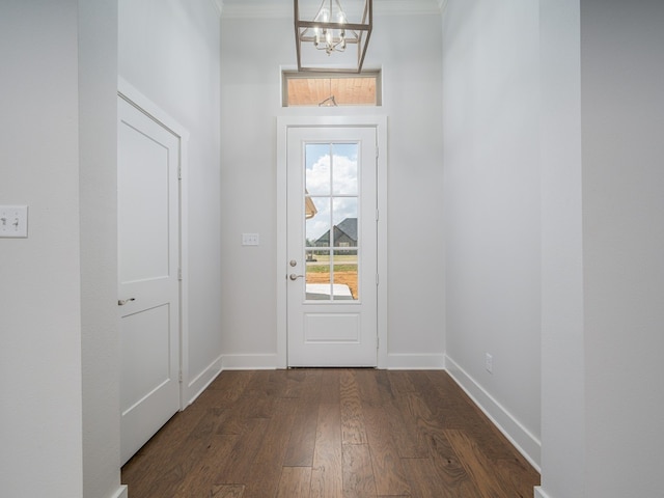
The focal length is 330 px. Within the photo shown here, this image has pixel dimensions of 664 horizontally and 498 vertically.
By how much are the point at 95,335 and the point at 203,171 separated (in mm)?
1737

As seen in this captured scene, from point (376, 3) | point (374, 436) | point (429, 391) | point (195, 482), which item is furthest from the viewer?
point (376, 3)

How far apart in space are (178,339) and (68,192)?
1.40 metres

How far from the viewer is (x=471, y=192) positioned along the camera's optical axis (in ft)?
8.02

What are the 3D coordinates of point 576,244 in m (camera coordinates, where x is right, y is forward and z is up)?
(0.84, 1.14, 0.02)

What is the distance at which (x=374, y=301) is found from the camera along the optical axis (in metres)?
3.03

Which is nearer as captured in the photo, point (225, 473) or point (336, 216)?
point (225, 473)

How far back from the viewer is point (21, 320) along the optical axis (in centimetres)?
115

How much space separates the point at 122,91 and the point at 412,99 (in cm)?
232

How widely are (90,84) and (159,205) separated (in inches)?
34.9

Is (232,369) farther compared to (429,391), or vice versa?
(232,369)

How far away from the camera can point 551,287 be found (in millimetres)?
1277

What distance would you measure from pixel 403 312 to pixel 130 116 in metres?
2.50

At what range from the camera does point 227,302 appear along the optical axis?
3.04 m

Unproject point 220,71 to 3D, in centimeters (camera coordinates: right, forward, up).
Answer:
(-102, 302, 163)

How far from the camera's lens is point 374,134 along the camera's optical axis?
3025 millimetres

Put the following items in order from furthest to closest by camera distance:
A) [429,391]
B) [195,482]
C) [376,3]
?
[376,3]
[429,391]
[195,482]

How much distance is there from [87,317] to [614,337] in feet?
5.98

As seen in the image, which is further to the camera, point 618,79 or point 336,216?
point 336,216

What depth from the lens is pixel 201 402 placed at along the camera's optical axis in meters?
2.37

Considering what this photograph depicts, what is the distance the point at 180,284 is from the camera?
2266mm

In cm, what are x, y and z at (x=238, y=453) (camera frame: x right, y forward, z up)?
(-50, 175, -108)

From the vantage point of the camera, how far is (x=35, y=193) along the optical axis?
44.7 inches
